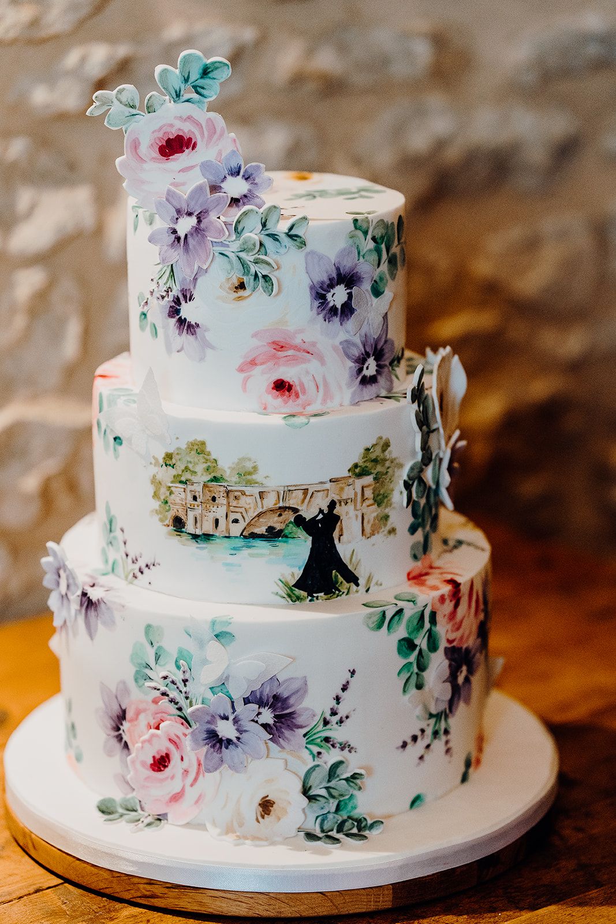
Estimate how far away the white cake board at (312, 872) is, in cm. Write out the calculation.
Edges: (6, 806), (553, 799)
Real size ≈ 30.2 cm
Apparent size = √((553 - 6)² + (806 - 799)²) = 547 px
Focal length ≈ 2090 px
Depth = focal length × real size / apparent size = 2090 × 30.2 / 547 = 115.4 cm
